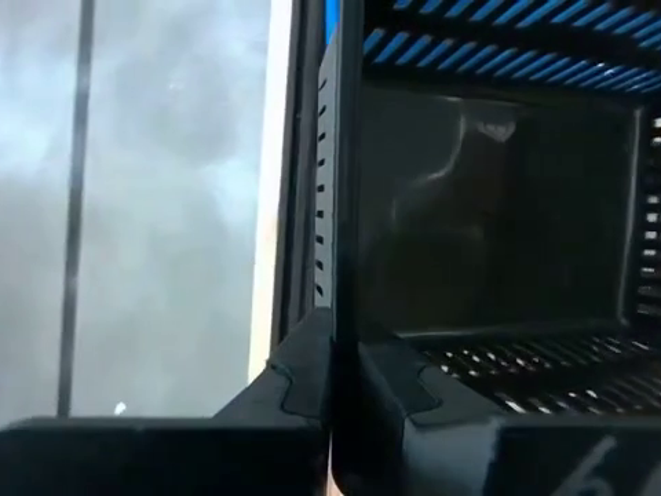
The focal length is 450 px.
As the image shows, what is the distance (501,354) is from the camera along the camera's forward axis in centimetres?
21.3

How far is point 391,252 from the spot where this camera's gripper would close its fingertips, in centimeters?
10.6

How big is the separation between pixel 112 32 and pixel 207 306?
3.559ft

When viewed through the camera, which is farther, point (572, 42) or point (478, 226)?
point (478, 226)

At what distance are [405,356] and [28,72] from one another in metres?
2.26

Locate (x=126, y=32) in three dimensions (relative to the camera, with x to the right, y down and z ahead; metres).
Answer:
(-0.749, -0.789, 1.577)

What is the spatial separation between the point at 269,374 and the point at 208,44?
158.6 cm

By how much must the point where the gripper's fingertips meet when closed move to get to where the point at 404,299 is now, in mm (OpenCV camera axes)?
(32, 4, 105)

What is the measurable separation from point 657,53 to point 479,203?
9.2cm

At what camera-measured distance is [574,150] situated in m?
0.23

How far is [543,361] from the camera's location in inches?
8.27

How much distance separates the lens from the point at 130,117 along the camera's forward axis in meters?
1.57

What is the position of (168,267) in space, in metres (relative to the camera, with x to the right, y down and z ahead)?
(-0.563, 0.069, 1.512)

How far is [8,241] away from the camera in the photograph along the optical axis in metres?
1.83

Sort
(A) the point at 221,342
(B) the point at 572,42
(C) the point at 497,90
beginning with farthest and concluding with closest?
(A) the point at 221,342
(C) the point at 497,90
(B) the point at 572,42

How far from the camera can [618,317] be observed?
24.2cm

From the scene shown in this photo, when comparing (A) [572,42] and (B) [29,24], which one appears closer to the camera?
(A) [572,42]

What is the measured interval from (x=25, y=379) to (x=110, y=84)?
1.28 meters

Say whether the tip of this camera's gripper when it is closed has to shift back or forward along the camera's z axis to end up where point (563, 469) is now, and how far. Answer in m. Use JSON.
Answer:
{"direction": "back", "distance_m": 0.073}

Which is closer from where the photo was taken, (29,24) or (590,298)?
(590,298)

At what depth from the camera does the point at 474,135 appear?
21.8 centimetres

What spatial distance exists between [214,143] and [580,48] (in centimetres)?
136.6

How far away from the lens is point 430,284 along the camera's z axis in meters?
0.22

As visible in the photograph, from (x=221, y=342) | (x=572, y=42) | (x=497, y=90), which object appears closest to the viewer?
(x=572, y=42)

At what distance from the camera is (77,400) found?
168.3cm

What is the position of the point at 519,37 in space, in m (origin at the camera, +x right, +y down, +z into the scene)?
(0.074, -0.083, 0.180)

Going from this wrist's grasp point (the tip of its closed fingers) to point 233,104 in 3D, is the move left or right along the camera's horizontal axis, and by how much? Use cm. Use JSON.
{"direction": "left", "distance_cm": 31.5}
